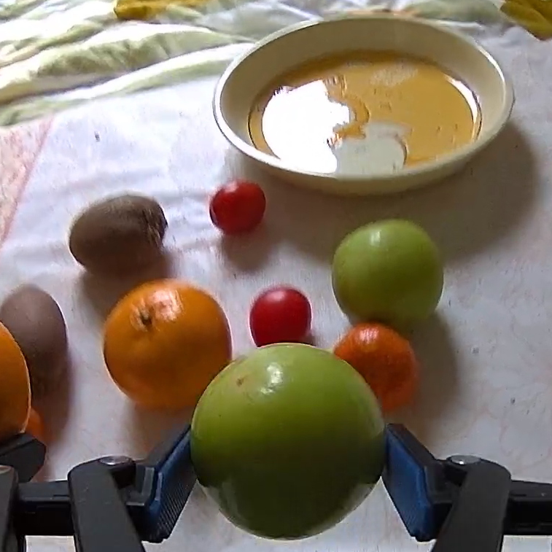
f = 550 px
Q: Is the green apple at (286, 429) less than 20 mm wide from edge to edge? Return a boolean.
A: False
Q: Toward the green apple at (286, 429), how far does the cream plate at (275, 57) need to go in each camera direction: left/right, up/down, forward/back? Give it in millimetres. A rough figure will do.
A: right: 7, then down: 220, then back: 278
